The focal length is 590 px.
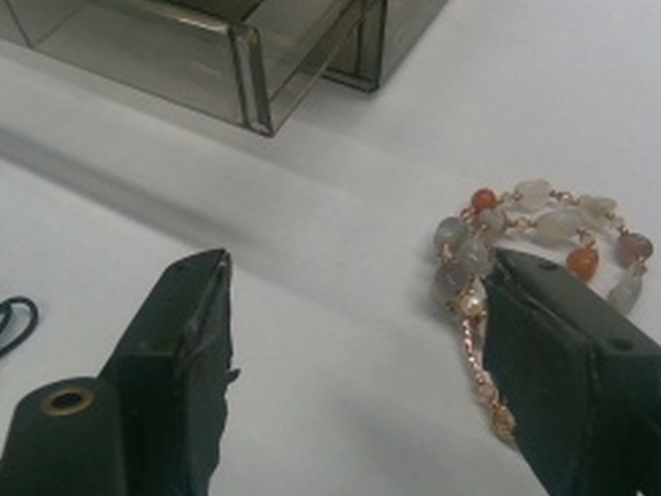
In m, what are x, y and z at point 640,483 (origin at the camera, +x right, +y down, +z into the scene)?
(0.036, 0.028, 0.070)

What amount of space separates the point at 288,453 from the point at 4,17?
0.139m

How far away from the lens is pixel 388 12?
180 millimetres

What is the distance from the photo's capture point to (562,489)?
2.94 inches

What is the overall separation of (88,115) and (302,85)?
0.089 meters

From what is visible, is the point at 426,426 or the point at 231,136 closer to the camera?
the point at 426,426

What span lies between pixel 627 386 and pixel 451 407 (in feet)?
0.241

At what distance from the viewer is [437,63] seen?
0.214 meters

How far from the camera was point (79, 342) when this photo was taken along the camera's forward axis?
0.146 meters

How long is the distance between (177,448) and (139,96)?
160mm

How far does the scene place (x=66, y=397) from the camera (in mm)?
67

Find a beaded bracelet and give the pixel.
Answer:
(535,245)

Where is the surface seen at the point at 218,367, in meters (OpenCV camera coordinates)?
(-0.016, 0.017, 0.083)

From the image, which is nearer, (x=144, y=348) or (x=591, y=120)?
(x=144, y=348)

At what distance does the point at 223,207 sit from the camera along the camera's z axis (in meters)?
0.174

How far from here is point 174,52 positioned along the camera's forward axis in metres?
0.135

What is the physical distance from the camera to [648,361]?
0.220 ft

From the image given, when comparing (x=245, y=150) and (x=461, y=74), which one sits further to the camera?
(x=461, y=74)
